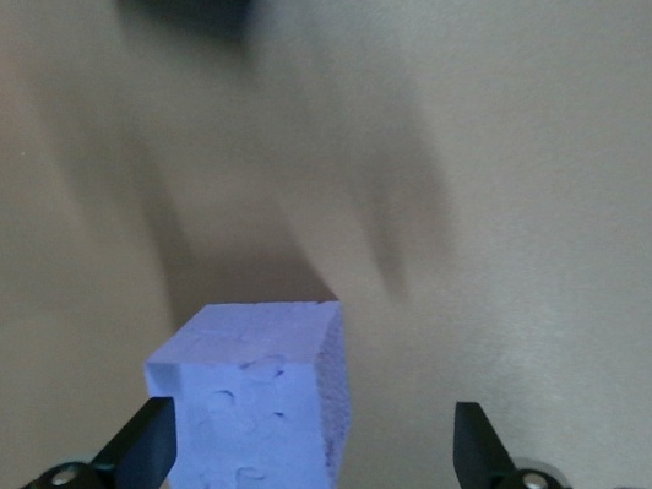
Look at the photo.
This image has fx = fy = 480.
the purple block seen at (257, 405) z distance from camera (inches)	6
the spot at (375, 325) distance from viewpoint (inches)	8
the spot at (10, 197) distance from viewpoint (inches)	9
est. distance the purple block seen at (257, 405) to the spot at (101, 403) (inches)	5
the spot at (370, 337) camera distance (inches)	8
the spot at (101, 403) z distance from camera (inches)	10
